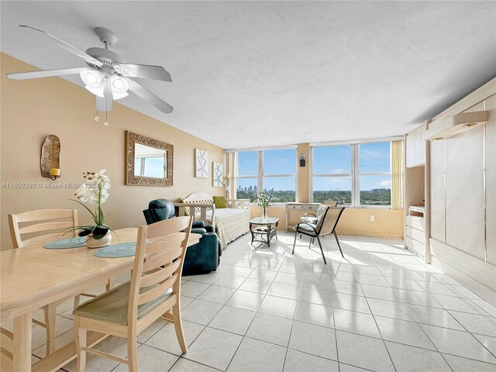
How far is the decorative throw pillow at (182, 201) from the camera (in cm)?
392.3
